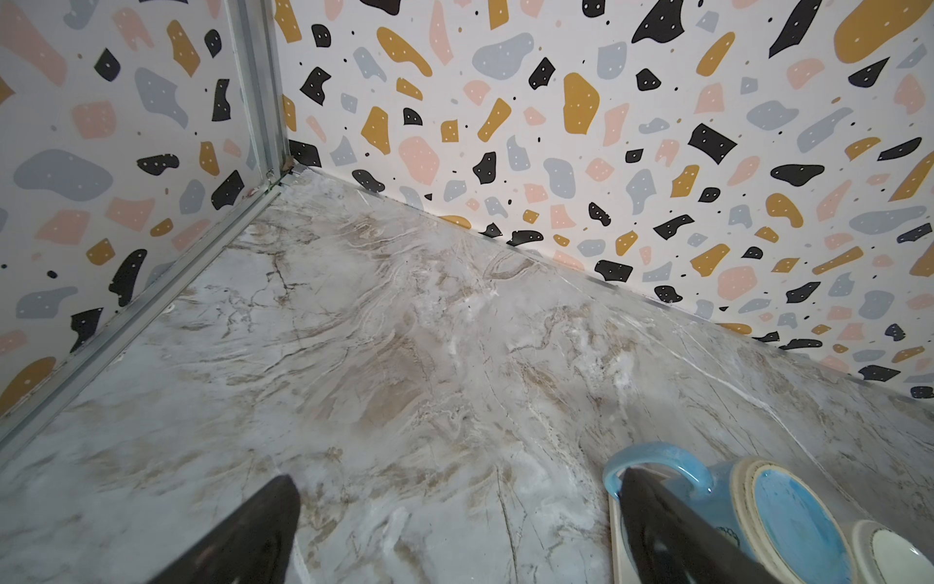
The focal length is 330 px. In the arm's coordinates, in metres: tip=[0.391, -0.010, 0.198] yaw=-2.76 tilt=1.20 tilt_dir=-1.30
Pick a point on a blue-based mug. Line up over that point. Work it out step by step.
Blue-based mug: pixel (766, 512)
Going straight down, the gripper lands at: (388, 559)
Offset right in the picture ≈ 0.223 m
Offset up in the picture ≈ 0.018 m
Picture right, in the arm's axes = (cos(yaw), sin(yaw)) = (cos(-2.76), sin(-2.76)) = (-0.928, -0.372)
Picture up, in the arm's axes = (-sin(yaw), cos(yaw)) = (0.372, -0.928)
Move = offset right · picture right + offset up · picture up = 0.223 · (-0.928, -0.372) + 0.018 · (0.372, -0.928) = (-0.200, -0.100) m
New position = tip + move = (0.391, -0.010) + (-0.200, -0.100) = (0.191, -0.110) m
Length of the move = √((-0.200)² + (-0.100)²) = 0.224 m
Lined up already (within 0.02 m)? 0.224 ≥ 0.02, so no
